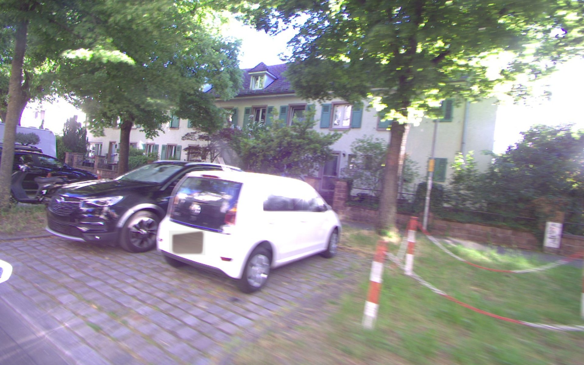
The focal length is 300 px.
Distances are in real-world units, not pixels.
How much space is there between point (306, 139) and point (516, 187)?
8379 mm

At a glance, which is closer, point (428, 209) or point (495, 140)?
point (428, 209)

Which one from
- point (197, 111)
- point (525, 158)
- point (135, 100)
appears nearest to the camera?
point (135, 100)

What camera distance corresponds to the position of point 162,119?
1879cm

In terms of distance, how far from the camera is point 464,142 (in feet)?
44.6

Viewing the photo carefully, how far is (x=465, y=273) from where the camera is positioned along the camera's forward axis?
537 cm

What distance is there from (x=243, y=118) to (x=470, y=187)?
1443 cm

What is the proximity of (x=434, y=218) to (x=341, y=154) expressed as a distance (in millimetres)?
7264

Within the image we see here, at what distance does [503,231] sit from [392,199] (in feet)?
14.5

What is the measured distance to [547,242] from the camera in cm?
872

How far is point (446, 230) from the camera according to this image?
1033 centimetres

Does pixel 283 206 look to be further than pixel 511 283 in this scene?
No

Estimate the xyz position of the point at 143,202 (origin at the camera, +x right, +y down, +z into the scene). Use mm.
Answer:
(-2429, 188, 4871)

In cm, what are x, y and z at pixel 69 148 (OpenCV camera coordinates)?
(-1905, -349, 2556)

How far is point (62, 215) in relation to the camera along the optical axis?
15.7 ft

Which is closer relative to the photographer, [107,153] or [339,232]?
[339,232]

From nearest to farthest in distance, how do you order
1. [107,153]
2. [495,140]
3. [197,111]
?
[495,140], [197,111], [107,153]

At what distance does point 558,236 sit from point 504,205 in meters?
1.83

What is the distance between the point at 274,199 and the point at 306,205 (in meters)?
0.95

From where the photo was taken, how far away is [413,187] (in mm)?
14761

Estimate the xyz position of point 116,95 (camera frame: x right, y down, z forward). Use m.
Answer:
(-4.12, -2.13, 6.99)

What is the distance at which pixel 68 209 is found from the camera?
15.6 feet

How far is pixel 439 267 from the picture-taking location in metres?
5.69
